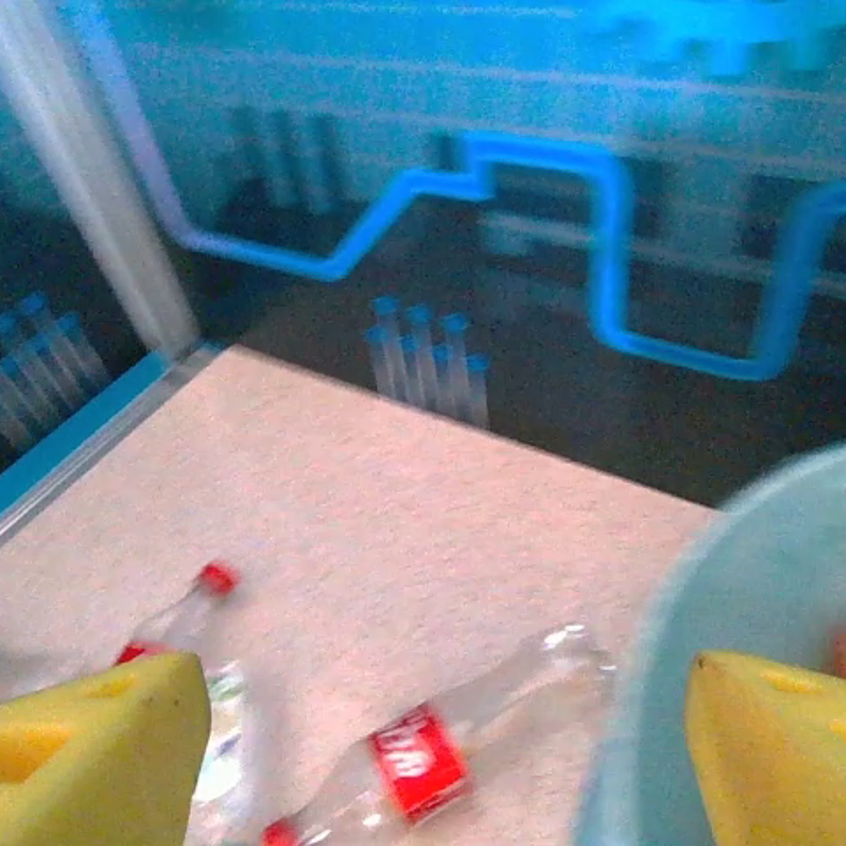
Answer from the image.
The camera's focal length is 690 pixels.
the red-and-white label at pixel (422, 765) width across: 4.6 cm
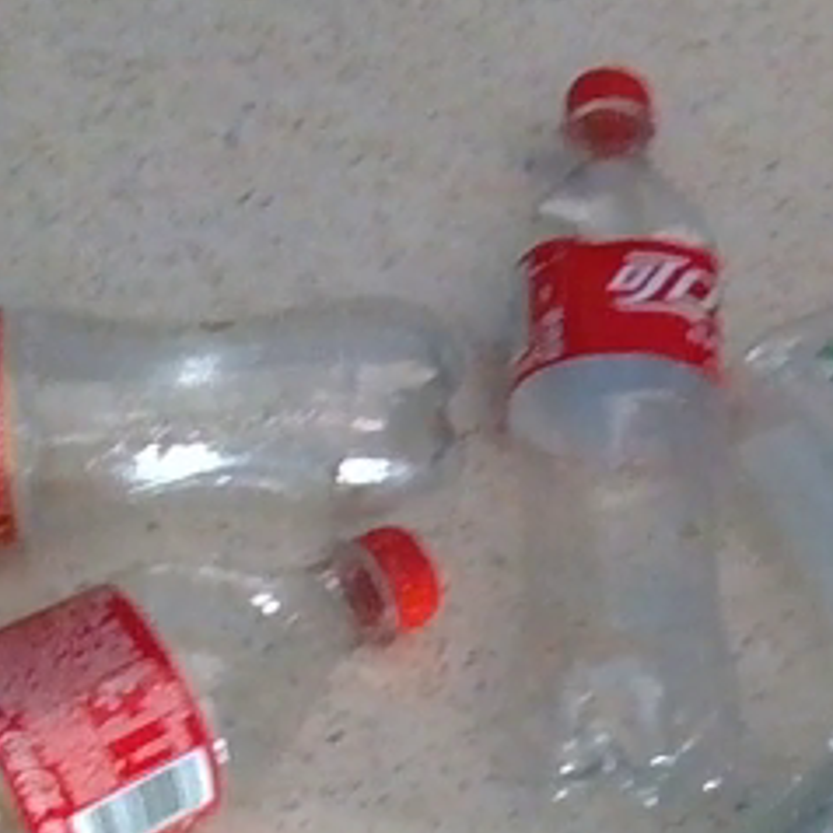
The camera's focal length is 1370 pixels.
the red cap at pixel (610, 99) width across: 2.9 cm
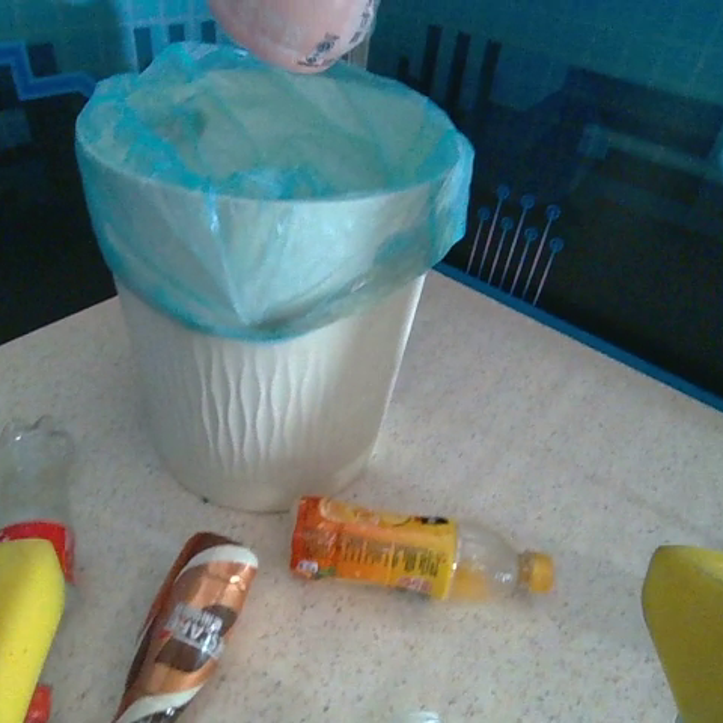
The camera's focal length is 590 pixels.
the small bottle at pixel (440, 558) width across: 5.6 cm
